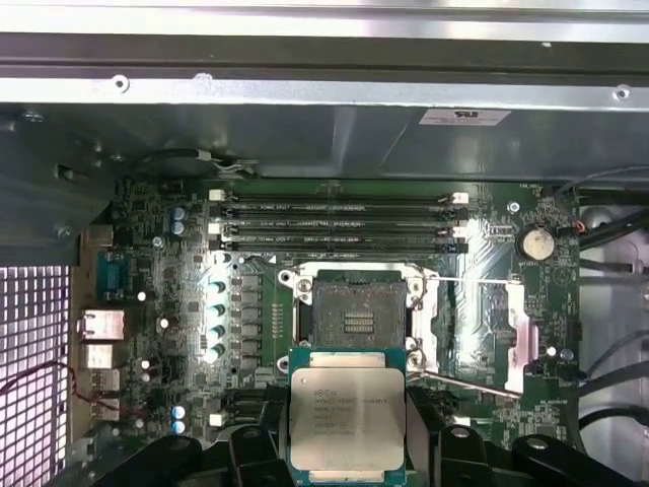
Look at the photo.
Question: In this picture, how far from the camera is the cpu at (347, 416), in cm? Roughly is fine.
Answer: 15 cm.

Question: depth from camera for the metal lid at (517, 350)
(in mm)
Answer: 208 mm.

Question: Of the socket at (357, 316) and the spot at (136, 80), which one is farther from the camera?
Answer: The socket at (357, 316).

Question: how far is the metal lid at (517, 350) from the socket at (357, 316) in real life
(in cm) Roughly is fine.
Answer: 9 cm.

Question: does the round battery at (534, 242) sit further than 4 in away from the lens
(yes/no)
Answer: Yes.

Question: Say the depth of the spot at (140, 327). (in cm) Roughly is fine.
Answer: 26 cm.

